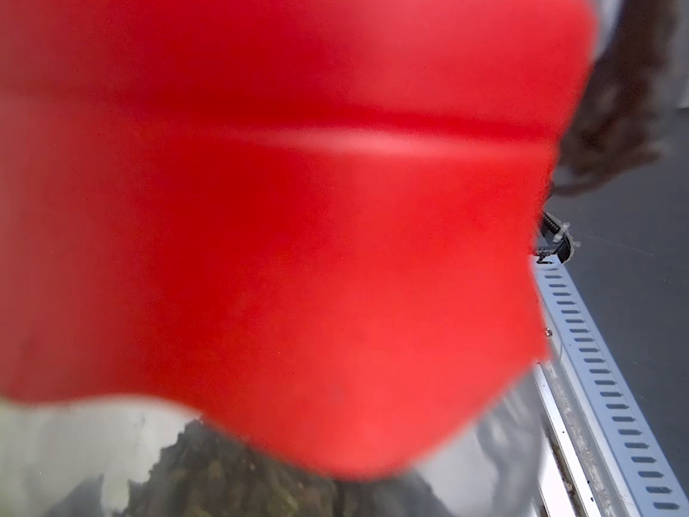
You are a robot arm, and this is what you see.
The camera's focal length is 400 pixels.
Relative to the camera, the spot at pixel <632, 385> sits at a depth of 46.5 cm.
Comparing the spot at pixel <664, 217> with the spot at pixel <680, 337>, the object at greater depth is the spot at pixel <664, 217>.
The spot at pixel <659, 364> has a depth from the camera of 48.2 cm.
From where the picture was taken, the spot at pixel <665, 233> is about 58.4 cm away.
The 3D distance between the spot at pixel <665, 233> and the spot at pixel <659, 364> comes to 17.7 cm.
